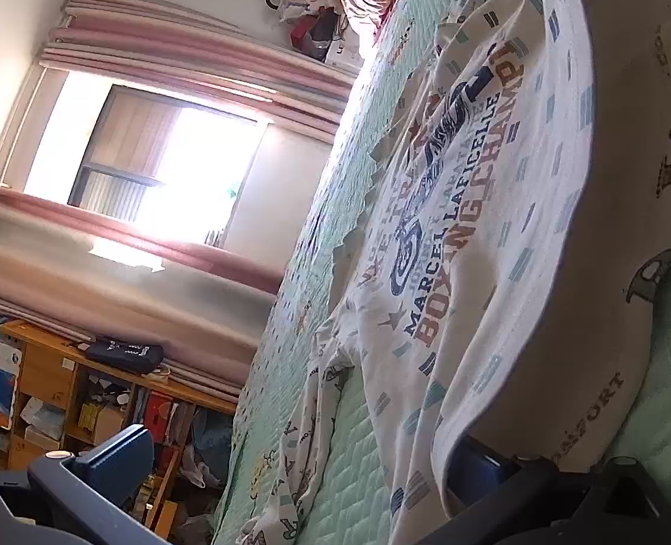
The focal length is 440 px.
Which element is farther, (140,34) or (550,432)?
(140,34)

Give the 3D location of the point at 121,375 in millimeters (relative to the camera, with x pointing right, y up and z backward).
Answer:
(-1128, -528, -2103)

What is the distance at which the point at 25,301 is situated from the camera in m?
2.261

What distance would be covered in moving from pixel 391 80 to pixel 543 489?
2.616ft

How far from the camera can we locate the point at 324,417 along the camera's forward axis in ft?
1.164

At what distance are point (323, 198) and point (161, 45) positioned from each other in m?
1.877

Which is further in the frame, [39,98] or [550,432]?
[39,98]

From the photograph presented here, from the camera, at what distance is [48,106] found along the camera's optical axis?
7.718 feet

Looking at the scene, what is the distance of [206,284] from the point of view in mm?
2446

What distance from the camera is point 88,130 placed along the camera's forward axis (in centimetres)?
298.5

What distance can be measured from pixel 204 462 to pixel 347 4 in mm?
2325

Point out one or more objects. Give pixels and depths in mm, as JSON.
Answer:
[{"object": "cluttered wooden shelf", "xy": [80, 391], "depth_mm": 2149}, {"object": "pale cloth", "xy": [655, 225], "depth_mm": 101}, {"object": "white T-shirt", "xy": [460, 248], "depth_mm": 229}]

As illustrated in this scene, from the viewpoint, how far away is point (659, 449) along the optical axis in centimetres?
7.9

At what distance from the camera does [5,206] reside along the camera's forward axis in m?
2.255

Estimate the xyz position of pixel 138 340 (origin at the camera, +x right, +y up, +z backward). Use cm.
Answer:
(-113.3, -37.4, -236.1)

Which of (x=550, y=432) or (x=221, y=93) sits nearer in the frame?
(x=550, y=432)

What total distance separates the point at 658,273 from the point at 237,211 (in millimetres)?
2601

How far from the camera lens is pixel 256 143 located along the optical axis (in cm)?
262.6
